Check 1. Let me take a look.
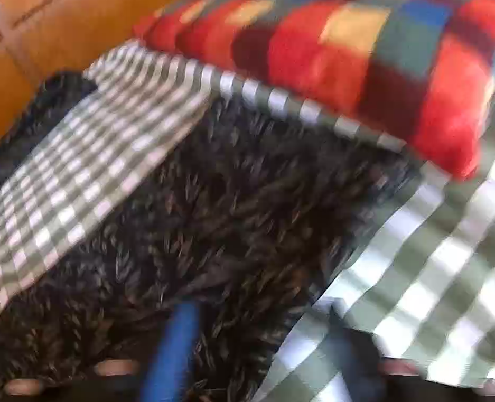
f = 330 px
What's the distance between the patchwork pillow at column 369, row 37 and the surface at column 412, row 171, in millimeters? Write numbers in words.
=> Ninety millimetres.
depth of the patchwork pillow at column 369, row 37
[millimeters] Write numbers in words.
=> One hundred seventy-seven millimetres.
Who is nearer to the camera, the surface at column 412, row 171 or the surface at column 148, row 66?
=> The surface at column 412, row 171.
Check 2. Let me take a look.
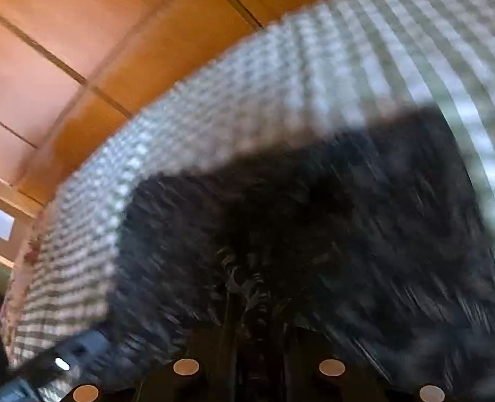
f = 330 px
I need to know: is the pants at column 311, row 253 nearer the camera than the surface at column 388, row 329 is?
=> No.
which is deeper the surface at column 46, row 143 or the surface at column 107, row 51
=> The surface at column 46, row 143.
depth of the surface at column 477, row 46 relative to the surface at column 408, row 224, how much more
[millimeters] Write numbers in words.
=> Fifty-six millimetres.
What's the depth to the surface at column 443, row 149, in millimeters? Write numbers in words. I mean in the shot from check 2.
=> One hundred fifty-three millimetres.
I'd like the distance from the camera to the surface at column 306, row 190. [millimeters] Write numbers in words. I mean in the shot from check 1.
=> One hundred seventy-five millimetres.
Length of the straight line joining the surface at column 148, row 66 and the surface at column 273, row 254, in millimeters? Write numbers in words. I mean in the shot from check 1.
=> Three hundred five millimetres.
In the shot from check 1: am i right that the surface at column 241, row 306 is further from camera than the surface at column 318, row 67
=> No.
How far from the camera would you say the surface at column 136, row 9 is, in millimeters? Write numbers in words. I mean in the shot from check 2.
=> Five hundred fourteen millimetres.
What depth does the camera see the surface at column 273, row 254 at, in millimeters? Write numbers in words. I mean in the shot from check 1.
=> One hundred fifty-four millimetres.
